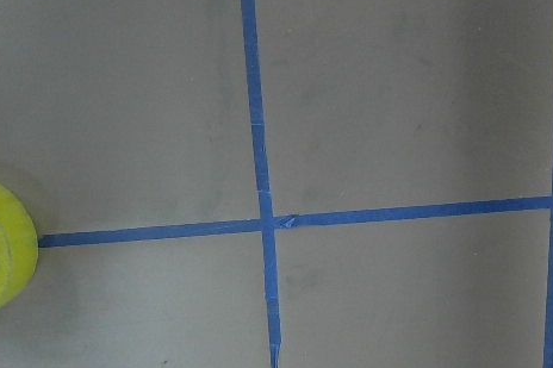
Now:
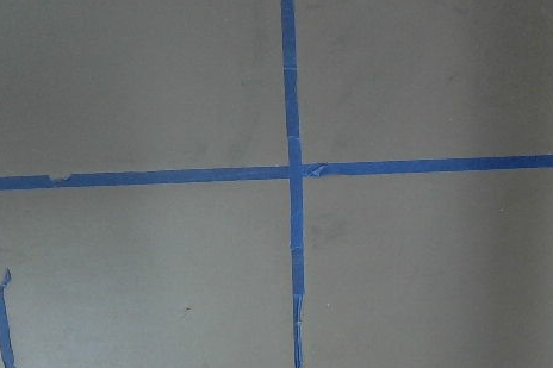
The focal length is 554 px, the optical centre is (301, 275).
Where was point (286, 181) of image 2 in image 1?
[258, 234]
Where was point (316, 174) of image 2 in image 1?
[288, 226]
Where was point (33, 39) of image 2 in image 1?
[0, 105]
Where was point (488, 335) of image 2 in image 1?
out of view
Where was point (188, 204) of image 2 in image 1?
[161, 259]
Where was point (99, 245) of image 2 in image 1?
[74, 303]
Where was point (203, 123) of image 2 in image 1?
[172, 180]
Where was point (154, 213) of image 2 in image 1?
[127, 270]
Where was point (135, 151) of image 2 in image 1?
[106, 210]
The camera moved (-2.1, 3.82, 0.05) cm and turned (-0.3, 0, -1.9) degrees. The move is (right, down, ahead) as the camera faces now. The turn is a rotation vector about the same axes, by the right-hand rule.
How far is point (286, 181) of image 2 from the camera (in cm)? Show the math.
Match in image 1: (258, 234)
Lens distortion: small
With the camera's turn undone = (258, 234) rotated by (0.3, 0, 1.9) degrees = (259, 230)
Parallax in y = 230 - 181 = 49 px
Pixels from centre = 230 - 275 = -45 px
Depth = (focal length * move down - pixels from centre * move ahead) / parallax = (554 * 3.82 - (-45) * 0.05) / 49 = (2116.28 - (-2.25)) / 49 = 2118.53 / 49 = 43.2 cm
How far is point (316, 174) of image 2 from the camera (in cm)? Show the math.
Match in image 1: (288, 226)
Lens distortion: small
With the camera's turn undone = (288, 226) rotated by (0.3, 0, 1.9) degrees = (290, 223)
Parallax in y = 223 - 174 = 49 px
Pixels from centre = 223 - 275 = -52 px
Depth = (focal length * move down - pixels from centre * move ahead) / parallax = (554 * 3.82 - (-52) * 0.05) / 49 = (2116.28 - (-2.6)) / 49 = 2118.88 / 49 = 43.2 cm
